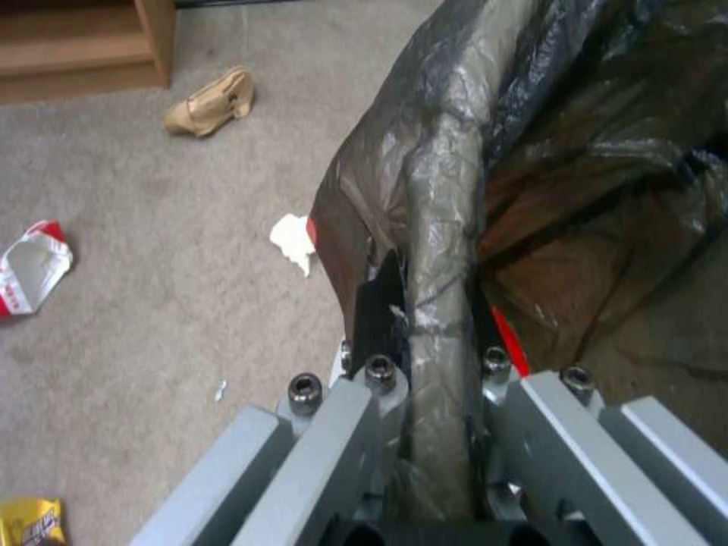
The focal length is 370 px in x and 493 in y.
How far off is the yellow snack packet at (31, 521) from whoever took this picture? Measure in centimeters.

about 43.2 cm

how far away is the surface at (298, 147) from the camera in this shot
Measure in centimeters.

about 79.4 cm

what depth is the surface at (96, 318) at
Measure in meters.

about 0.582 m

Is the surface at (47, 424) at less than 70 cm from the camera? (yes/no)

yes

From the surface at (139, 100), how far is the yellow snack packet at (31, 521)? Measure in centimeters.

about 67.0 cm

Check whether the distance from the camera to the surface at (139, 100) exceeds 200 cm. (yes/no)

no

